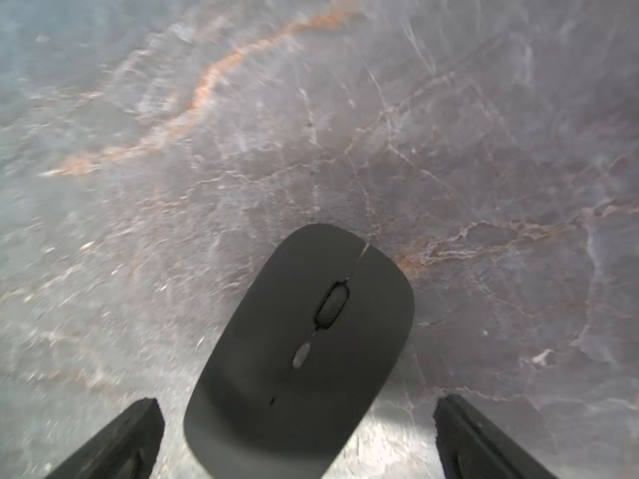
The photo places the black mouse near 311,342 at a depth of 10 cm.
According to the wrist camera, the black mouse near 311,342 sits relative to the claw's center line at 2 cm up.
